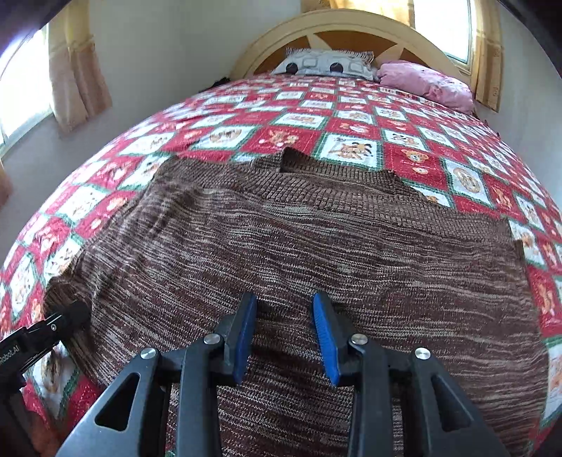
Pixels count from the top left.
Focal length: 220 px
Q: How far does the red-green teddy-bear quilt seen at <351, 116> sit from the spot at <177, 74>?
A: About 1816 mm.
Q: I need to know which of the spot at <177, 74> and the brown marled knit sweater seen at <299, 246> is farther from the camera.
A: The spot at <177, 74>.
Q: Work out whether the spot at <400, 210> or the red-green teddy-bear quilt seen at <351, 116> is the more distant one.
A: The red-green teddy-bear quilt seen at <351, 116>.
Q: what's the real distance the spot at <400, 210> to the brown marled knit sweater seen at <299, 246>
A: About 97 mm.
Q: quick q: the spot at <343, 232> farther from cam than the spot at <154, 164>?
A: No.
